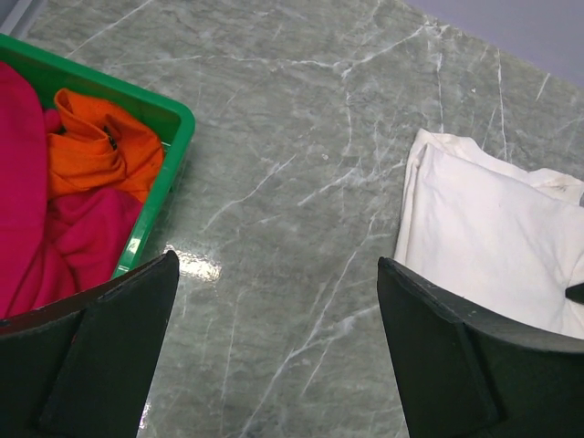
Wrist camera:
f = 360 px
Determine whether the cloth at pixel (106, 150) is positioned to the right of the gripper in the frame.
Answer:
Nope
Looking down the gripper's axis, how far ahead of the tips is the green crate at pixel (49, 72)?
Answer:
19.7 cm
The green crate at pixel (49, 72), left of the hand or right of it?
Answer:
Left
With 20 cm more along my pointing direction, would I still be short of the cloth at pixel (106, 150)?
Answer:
Nope
